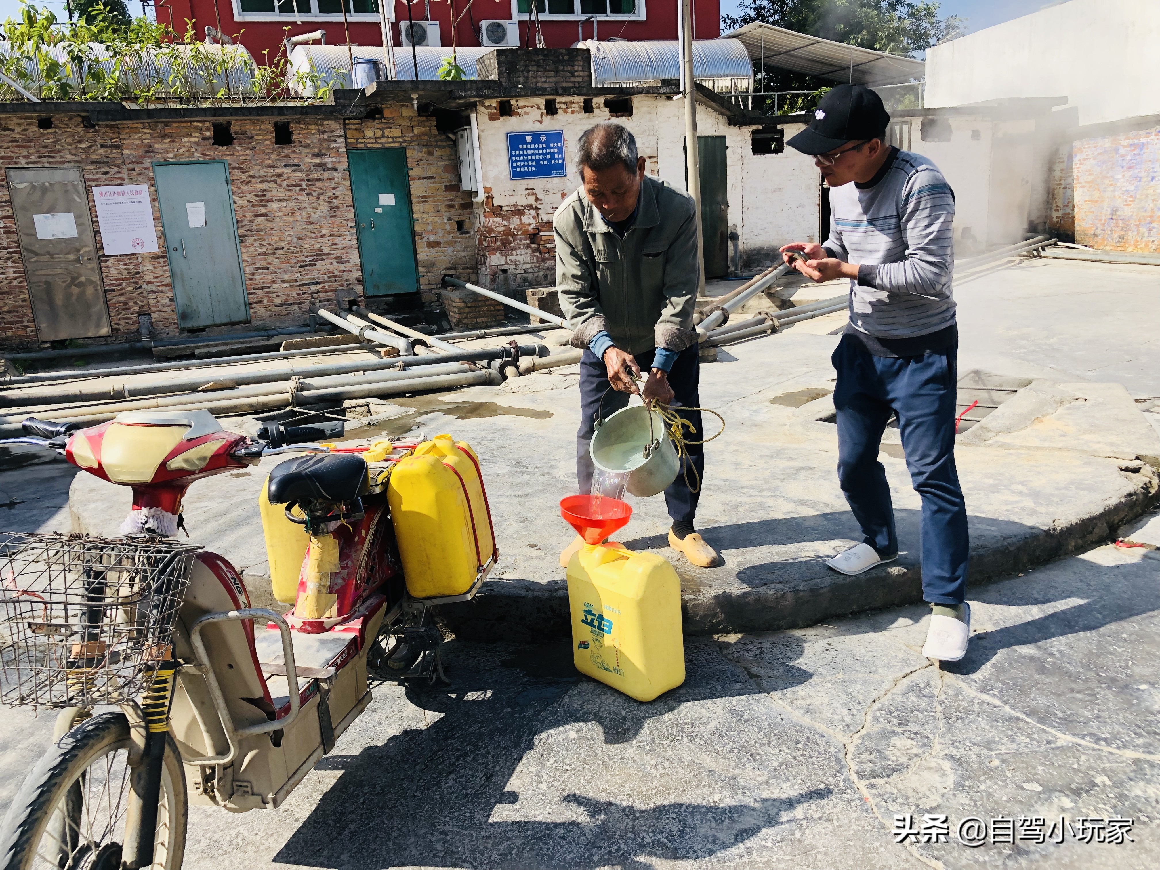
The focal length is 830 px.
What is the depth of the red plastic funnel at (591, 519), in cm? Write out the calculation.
Opposite edges: (560, 512), (632, 512)
Actual span ≈ 26.9 cm
Apparent span = 632 − 560 = 72 px
Distance = focal length × actual span ÷ apparent span = 830 × 26.9 ÷ 72 = 310.1 cm
